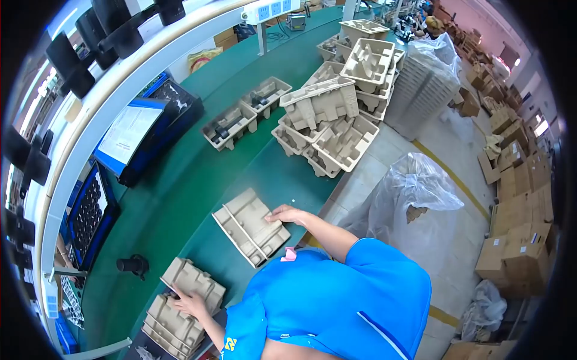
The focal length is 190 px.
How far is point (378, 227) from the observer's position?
78.3cm

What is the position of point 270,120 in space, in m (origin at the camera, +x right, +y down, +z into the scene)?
(-0.066, -0.300, 0.843)

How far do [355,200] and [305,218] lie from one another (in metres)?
1.078

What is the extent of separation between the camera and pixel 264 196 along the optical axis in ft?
2.488

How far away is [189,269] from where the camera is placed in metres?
0.528

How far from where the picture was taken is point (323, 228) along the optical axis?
46.5cm

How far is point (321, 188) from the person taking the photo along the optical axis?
2.354ft

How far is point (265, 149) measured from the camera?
798 mm

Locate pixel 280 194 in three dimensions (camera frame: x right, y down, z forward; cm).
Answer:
(-1.7, 4.4, 74.7)

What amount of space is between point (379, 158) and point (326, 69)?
1.174 m

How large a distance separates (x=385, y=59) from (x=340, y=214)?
116.7 cm

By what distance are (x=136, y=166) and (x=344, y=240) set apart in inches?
35.43

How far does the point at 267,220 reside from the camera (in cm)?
58.6

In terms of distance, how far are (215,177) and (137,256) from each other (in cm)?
54.5

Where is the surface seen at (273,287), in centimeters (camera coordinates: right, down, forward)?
(-1.7, 16.1, 25.2)

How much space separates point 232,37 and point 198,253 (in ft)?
7.901

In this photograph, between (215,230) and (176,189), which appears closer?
(215,230)

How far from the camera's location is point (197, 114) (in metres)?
0.845

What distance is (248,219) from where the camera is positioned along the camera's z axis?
1.883ft
